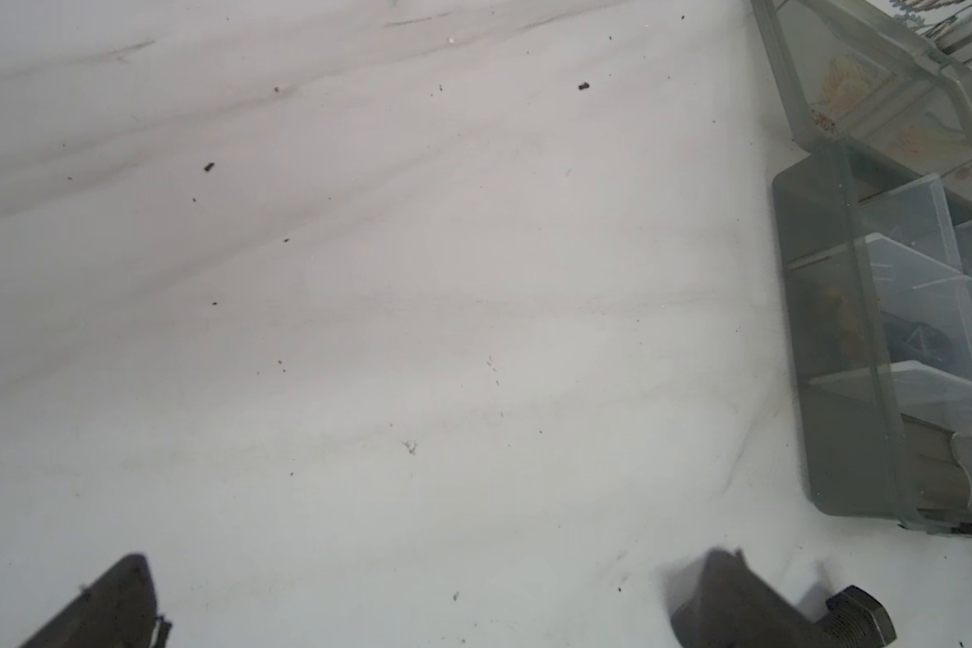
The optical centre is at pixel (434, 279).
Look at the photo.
Quick one: the black hex-head screw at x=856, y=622 relative to the gripper fingertips, in millimeters, axes x right, y down, z forward?
Answer: (193, 98, 155)
